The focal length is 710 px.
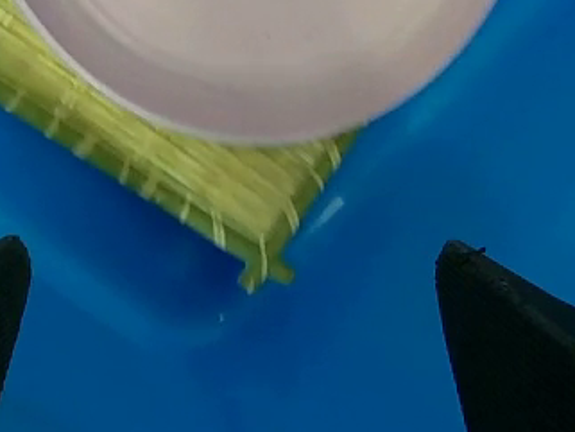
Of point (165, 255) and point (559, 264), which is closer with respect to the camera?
point (559, 264)

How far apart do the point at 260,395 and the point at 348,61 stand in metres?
0.139

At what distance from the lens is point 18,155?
10.41 inches

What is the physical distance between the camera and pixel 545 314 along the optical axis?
103 millimetres

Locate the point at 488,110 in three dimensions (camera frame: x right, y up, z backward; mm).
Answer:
(86, 46, -302)

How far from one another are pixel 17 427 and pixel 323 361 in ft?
0.405

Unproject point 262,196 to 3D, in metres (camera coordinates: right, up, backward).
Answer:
(-0.011, 0.008, -0.289)

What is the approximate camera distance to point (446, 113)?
0.311 m

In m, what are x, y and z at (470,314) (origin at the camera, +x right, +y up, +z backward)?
(0.032, -0.017, -0.127)

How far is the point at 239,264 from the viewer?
313mm

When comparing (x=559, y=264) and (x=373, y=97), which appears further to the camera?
(x=373, y=97)

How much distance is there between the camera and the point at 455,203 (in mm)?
285

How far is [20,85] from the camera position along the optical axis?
0.811 feet

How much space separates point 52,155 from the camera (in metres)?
0.269

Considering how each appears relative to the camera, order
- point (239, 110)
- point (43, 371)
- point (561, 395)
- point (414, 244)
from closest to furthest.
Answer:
point (561, 395) → point (43, 371) → point (239, 110) → point (414, 244)

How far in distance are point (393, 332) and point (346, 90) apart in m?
0.093

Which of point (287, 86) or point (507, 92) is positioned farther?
point (507, 92)

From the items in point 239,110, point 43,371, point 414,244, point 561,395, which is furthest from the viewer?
point 414,244

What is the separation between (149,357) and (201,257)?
0.048 meters

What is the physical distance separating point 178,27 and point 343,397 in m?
0.148

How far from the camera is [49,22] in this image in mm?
212

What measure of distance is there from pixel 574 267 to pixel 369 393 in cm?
8.3

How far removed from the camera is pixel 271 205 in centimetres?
29.1
